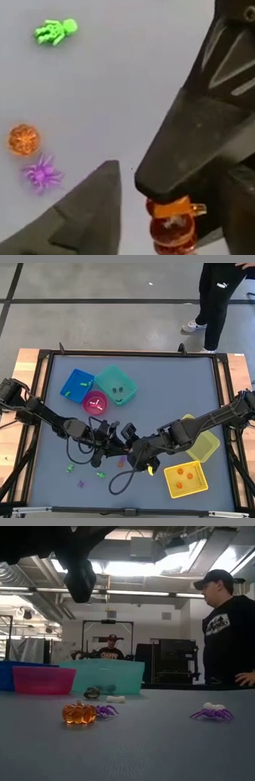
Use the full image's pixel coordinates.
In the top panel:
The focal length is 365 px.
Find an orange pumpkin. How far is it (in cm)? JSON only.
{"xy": [22, 138], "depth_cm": 27.0}
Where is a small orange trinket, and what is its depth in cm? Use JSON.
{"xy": [169, 229], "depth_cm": 9.4}
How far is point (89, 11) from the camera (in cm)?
32.2
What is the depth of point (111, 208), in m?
0.085
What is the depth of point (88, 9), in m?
0.322
